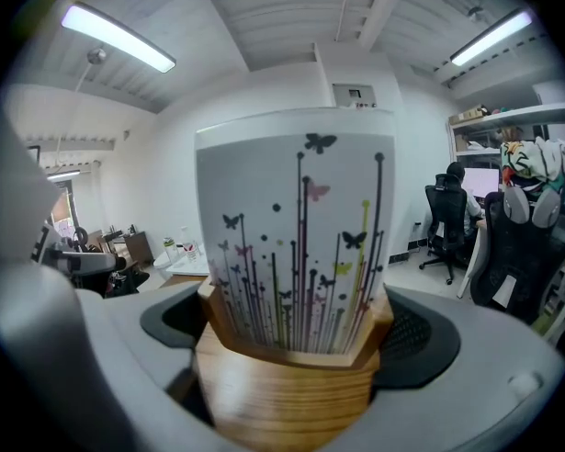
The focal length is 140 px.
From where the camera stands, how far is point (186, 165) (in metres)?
1.624

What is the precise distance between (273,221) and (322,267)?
0.038 metres

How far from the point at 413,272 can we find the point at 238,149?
2163mm

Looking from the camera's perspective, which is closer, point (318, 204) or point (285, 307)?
point (318, 204)

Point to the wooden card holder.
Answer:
[288,392]

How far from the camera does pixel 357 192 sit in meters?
0.061

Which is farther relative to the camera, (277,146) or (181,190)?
(181,190)

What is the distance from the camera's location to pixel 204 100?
4.457 ft

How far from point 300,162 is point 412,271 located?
2.139m

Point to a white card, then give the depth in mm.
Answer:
[296,218], 71 mm

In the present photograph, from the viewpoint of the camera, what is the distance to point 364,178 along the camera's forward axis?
2.28 inches

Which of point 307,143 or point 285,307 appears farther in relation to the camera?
point 285,307

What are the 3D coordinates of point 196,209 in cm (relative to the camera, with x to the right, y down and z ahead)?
(-121.5, -22.9, 177.7)

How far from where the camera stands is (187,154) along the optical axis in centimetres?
158.1

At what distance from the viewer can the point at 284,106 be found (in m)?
1.315

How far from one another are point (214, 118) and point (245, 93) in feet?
1.683

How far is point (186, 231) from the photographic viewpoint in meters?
0.634

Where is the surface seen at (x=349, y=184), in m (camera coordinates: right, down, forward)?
(0.032, -0.020, 0.060)

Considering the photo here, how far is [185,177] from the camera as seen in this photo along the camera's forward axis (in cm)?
167.1
